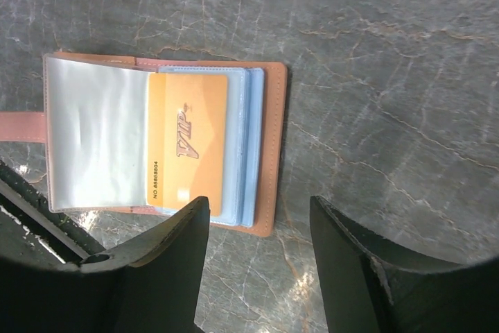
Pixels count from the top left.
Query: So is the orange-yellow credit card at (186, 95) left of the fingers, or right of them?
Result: left
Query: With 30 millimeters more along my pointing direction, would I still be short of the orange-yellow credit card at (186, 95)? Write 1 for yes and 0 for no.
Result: 1
